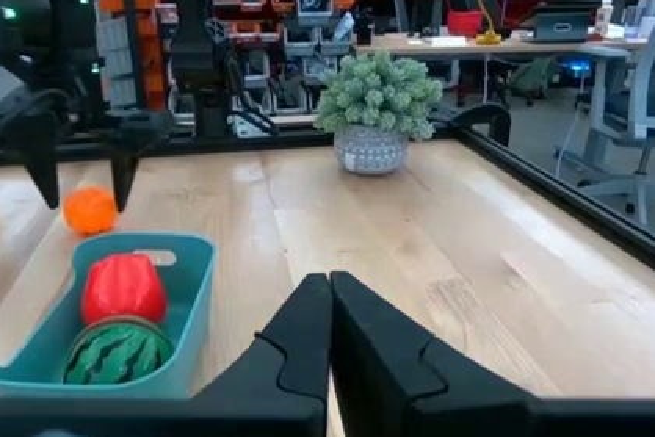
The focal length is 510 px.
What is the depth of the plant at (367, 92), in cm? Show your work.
Real span ≈ 13.5 cm
Edges: (326, 90), (440, 98)
Span in the image = sqrt((440 - 326)^2 + (98 - 90)^2) = 114 px
Depth = focal length * real span / span in the image = 510 * 13.5 / 114 = 60.4 cm
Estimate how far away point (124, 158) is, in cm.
45.7
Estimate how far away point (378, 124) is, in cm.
57.5
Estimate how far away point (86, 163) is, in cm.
70.2
